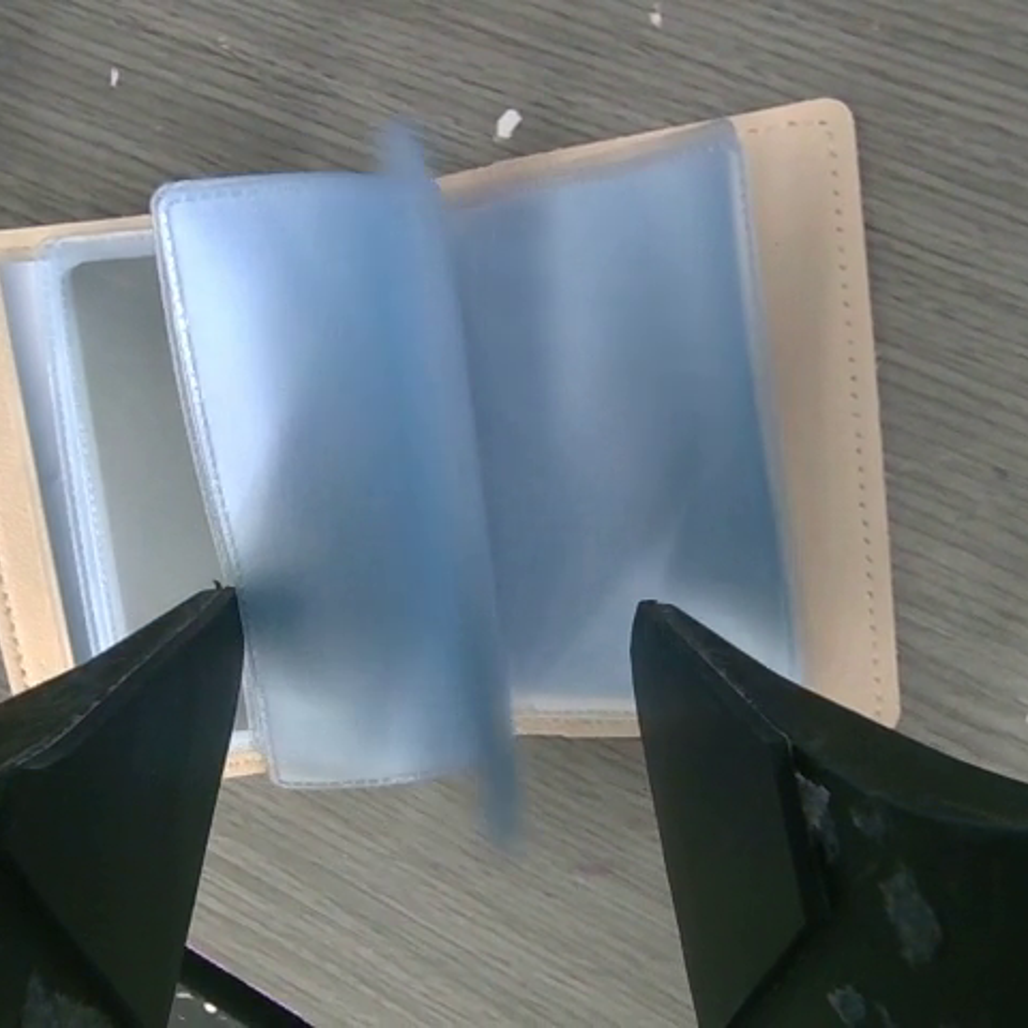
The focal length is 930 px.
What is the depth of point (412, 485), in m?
0.151
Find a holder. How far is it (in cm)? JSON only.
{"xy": [819, 386], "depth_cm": 15.2}
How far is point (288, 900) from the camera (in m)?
0.203
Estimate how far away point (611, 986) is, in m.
0.184
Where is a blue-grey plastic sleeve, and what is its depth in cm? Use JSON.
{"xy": [348, 495], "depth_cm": 14.9}
